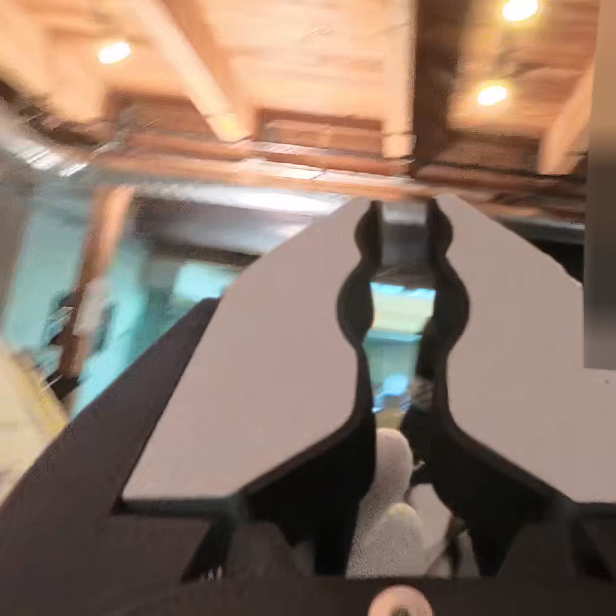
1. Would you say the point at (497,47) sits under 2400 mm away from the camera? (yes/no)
no
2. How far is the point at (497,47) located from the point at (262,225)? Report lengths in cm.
Approximately 257.5 cm.
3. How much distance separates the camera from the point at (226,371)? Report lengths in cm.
About 8.4 cm.
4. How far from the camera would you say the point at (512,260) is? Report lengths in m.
The depth is 0.097 m.
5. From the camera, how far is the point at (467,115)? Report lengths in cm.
Depth: 388.3 cm.
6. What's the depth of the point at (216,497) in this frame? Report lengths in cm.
Depth: 6.9 cm.
